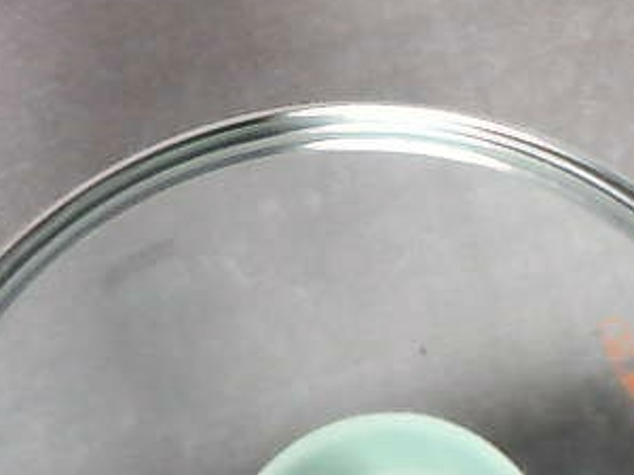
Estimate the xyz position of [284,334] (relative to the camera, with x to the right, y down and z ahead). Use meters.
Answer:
(-0.014, 0.040, 0.396)

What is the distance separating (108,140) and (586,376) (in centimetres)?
22.5

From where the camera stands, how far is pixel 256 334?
39.5 cm

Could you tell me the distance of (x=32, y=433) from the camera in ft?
1.242

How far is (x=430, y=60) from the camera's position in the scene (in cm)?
44.2

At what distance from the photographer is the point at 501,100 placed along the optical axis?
1.433ft

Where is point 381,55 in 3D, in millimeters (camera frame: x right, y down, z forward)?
(29, -81, 442)

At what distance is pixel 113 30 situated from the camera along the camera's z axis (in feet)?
1.440

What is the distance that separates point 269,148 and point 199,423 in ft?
0.732

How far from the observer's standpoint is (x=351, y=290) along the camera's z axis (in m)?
0.403

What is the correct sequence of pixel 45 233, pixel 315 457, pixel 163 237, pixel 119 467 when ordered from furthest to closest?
1. pixel 163 237
2. pixel 119 467
3. pixel 45 233
4. pixel 315 457

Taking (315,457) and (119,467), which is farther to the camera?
(119,467)

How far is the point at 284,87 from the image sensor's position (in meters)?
0.434

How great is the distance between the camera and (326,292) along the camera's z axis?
1.320 ft

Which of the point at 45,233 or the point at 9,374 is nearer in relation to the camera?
the point at 45,233

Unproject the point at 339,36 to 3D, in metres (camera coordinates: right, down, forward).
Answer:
(0.011, -0.089, 0.444)

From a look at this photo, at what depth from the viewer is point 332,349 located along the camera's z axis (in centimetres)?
39.5

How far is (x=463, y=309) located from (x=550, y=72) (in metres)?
0.122

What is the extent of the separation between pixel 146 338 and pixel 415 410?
0.112 m

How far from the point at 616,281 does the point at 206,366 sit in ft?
0.586

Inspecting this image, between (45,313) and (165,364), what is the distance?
0.050 meters

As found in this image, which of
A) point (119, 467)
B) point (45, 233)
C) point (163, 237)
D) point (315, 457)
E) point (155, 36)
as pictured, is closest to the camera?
point (315, 457)

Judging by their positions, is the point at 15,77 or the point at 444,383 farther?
the point at 15,77
